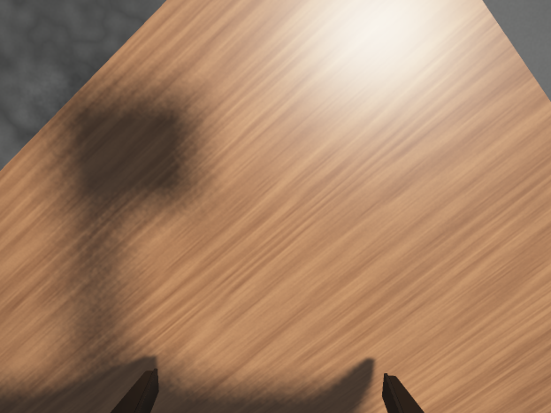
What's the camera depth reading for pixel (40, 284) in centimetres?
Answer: About 13.3 centimeters
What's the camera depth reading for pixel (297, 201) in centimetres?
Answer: About 12.7 centimeters
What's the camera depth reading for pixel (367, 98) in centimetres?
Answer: About 11.9 centimeters
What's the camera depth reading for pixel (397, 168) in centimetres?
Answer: About 12.5 centimeters
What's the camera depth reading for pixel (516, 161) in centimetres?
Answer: About 12.5 centimeters
